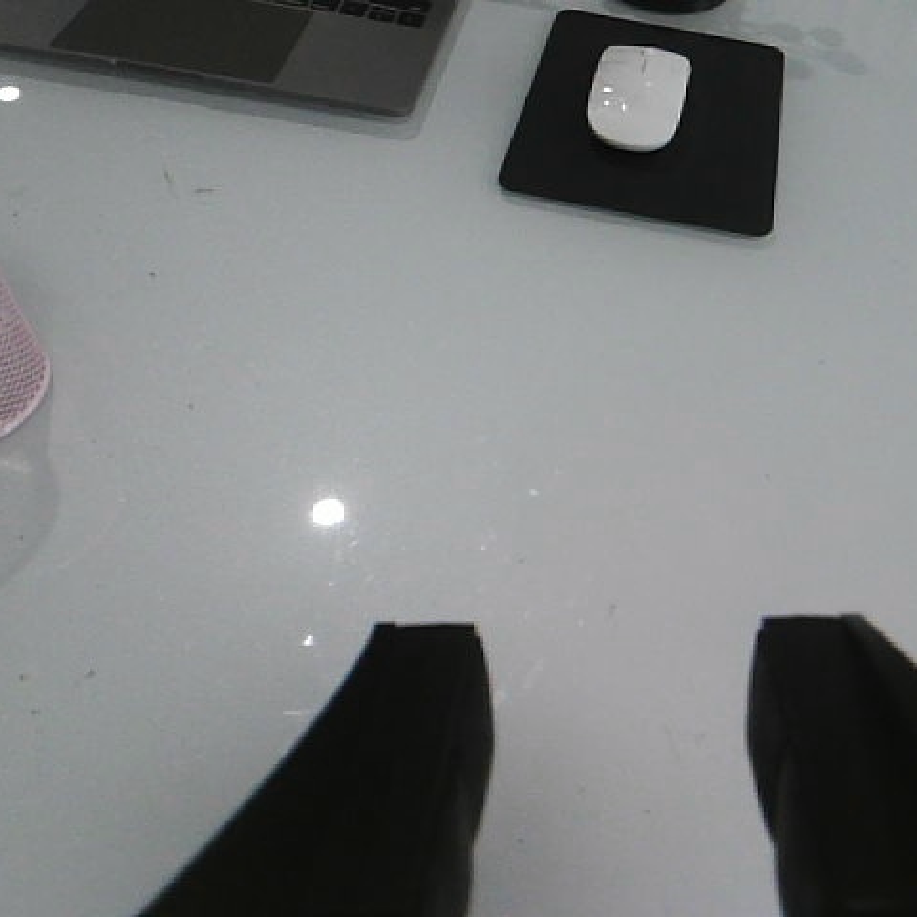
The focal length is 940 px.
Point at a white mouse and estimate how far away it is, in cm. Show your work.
Position in the image: (639, 85)
Endpoints: (593, 88), (681, 107)
Apparent span = sqrt((681 - 593)^2 + (107 - 88)^2) = 90 px
Real span: about 5.6 cm
Distance from the camera = focal length * real span / apparent span = 940 * 5.6 / 90 = 58.5 cm
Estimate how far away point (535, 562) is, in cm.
40.6
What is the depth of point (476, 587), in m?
0.395
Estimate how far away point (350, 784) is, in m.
0.083
